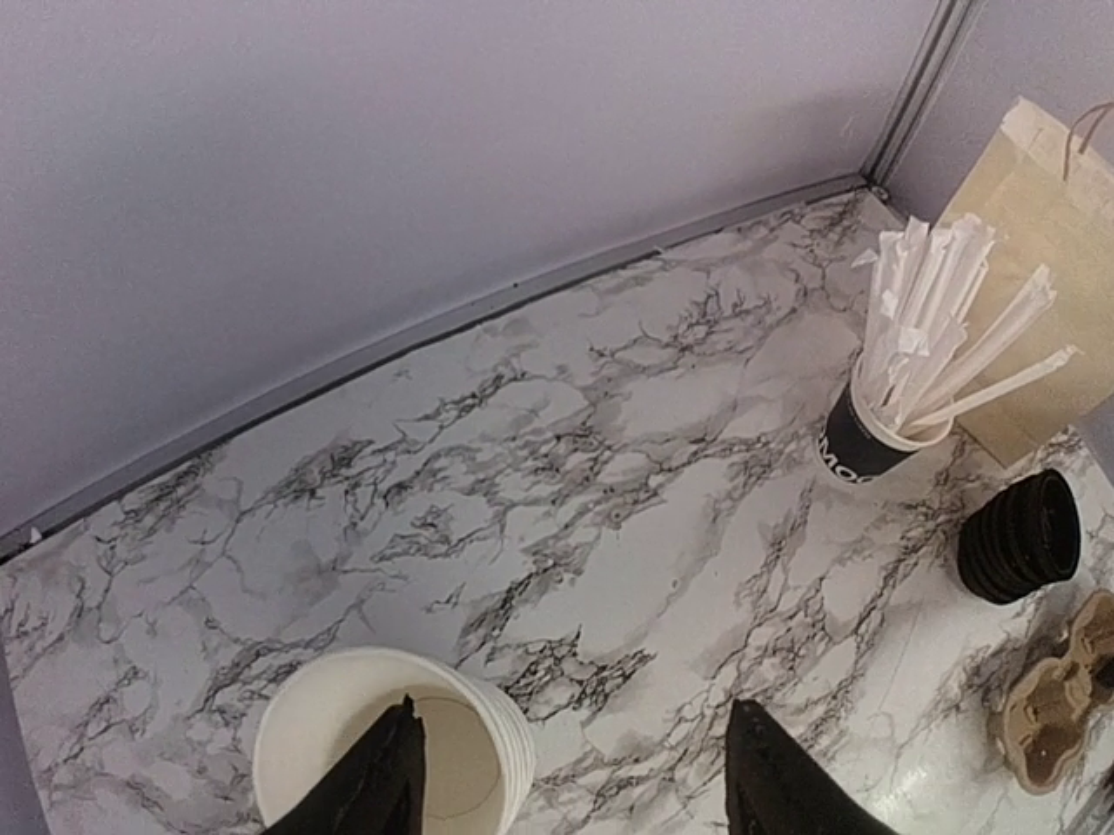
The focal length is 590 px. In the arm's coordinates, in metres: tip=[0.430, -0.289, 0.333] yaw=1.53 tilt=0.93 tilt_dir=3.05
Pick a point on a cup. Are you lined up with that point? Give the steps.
Cup: at (857, 447)
Spot straight below the gripper: (546, 727)
Offset right in the picture ~ 0.233 m
Offset up in the picture ~ 0.183 m
Picture right, in the arm's axes = (cos(yaw), sin(yaw)) = (cos(1.53), sin(1.53)) = (0.041, 0.999)
Picture up, in the arm's axes = (-sin(yaw), cos(yaw)) = (-0.999, 0.041)
Move = offset right * picture right + offset up * picture up = 0.233 * (0.041, 0.999) + 0.183 * (-0.999, 0.041) = (-0.173, 0.240) m
Target = tip + move = (0.430, -0.289) + (-0.173, 0.240) = (0.257, -0.049) m
Distance to move = sqrt((-0.173)**2 + 0.240**2) = 0.296 m
Lined up (within 0.02 m)? 0.296 >= 0.02, so no
